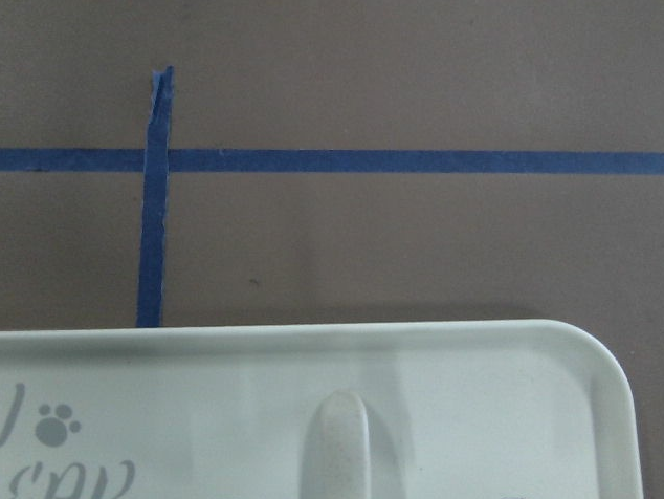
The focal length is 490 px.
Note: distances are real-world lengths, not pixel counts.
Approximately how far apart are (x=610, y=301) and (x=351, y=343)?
0.359 feet

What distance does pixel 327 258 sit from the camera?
198mm

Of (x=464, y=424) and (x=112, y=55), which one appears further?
(x=112, y=55)

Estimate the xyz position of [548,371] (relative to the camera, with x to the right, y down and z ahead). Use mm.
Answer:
(85, 48, 192)

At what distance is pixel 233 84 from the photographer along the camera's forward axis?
20.7cm

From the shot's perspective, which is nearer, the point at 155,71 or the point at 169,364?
the point at 169,364

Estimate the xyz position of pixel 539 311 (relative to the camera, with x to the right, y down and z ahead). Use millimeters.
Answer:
(85, 26, 199)

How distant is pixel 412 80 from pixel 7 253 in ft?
0.59

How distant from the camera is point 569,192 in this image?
207mm

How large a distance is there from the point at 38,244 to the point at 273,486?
0.13 metres

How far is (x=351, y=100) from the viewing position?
0.21 metres

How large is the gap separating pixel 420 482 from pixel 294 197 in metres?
0.12

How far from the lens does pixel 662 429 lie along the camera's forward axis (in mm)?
195

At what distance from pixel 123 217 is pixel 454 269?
0.448 ft

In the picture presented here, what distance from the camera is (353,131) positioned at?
207 mm

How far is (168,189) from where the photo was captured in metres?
0.20

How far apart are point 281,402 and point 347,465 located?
34 millimetres

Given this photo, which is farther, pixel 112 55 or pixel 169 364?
pixel 112 55

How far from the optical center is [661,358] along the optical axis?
0.20m

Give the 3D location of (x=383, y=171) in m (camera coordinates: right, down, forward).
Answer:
(0.022, -0.033, 0.205)

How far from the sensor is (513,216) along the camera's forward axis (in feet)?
0.67
